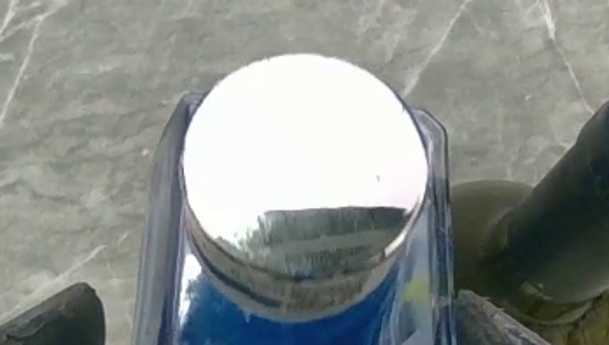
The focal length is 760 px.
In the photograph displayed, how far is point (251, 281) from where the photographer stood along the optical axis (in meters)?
0.10

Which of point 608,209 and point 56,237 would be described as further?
point 56,237

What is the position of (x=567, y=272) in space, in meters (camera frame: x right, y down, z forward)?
(0.058, 0.022, 0.165)

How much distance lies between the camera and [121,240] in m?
0.41

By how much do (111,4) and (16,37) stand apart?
6.0 centimetres

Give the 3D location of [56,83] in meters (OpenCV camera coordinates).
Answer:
(-0.146, -0.052, 0.449)

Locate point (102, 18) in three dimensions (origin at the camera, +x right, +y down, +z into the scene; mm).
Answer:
(-124, -94, 469)

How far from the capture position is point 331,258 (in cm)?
9.8

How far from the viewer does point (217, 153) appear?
10.1cm

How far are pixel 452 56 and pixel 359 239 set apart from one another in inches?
15.69

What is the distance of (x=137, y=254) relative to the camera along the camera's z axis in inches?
16.17

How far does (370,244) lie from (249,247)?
0.052ft

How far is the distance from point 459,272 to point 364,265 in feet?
0.35

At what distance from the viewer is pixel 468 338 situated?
12.8 cm

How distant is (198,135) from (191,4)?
39.4 centimetres

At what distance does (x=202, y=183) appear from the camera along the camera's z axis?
99 mm

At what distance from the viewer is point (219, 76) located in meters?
0.46

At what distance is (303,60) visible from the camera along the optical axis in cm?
10.7

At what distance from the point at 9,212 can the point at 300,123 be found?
0.35 metres

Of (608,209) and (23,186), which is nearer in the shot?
(608,209)
